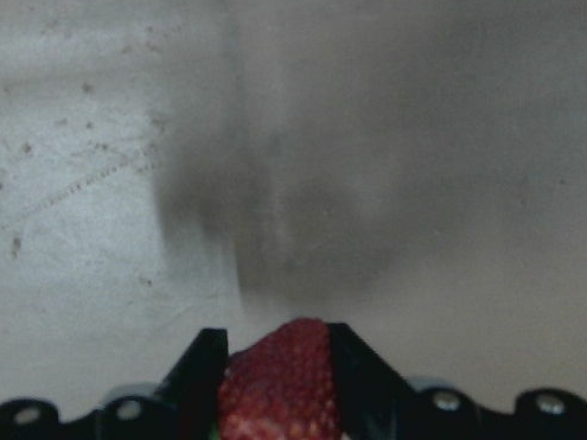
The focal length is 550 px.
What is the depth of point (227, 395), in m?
0.123
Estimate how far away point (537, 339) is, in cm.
16.9
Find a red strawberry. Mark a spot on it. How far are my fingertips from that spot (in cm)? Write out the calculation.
Where the fingertips would meet: pixel (272, 355), depth ≈ 16.0 cm
Red strawberry: pixel (278, 387), depth ≈ 12.0 cm
Ahead = object depth − fingertip depth = 12.0 − 16.0 = -4.0 cm
Right of the fingertips ≈ -0.2 cm
Down from the fingertips ≈ -0.8 cm
Total distance = √(ahead² + right² + down²) = √((-4.0)² + (-0.2)² + (-0.8)²) = 4.1 cm
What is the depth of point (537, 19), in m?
0.143
